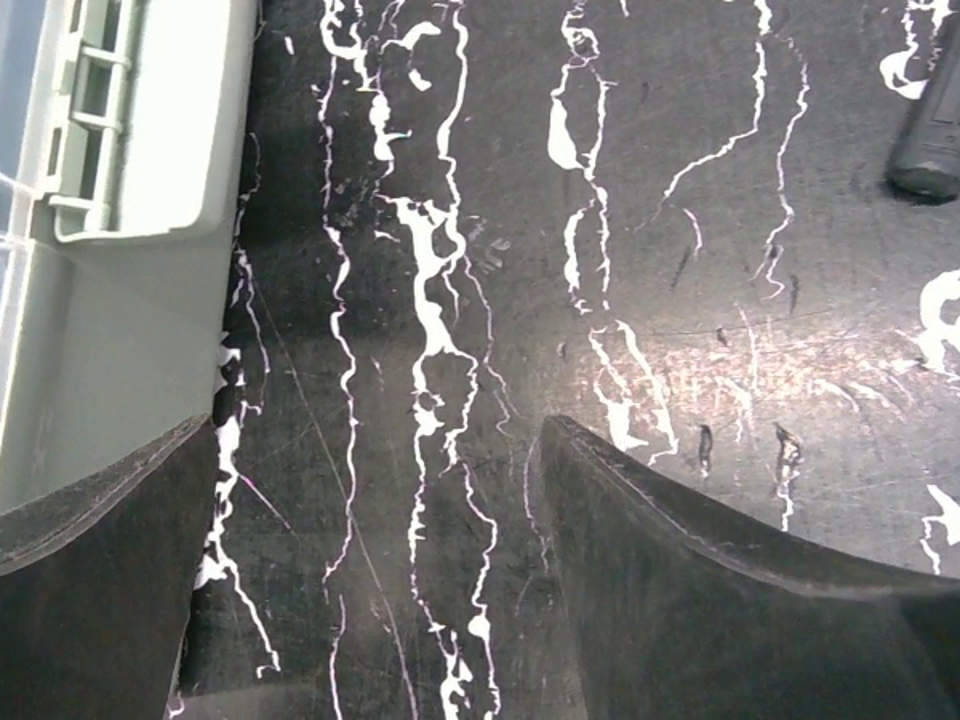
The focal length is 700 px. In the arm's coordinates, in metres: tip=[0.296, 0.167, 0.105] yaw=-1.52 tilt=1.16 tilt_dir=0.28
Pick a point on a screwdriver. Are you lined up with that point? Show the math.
Screwdriver: pixel (936, 151)
Where the gripper would land if it went straight down: (502, 457)
Offset right in the image ≈ 0.126 m
Offset up in the image ≈ 0.075 m
Image right, in the arm's axes = (cos(yaw), sin(yaw)) = (cos(-1.52), sin(-1.52)) = (0.051, -0.999)
Image up, in the arm's axes = (-sin(yaw), cos(yaw)) = (0.999, 0.051)
Move = offset right · image right + offset up · image up = 0.126 · (0.051, -0.999) + 0.075 · (0.999, 0.051) = (0.081, -0.122) m
Goal = tip + move = (0.296, 0.167) + (0.081, -0.122) = (0.377, 0.045) m
Length of the move = √(0.081² + (-0.122)²) = 0.146 m
Lined up (within 0.02 m)? 0.146 ≥ 0.02, so no
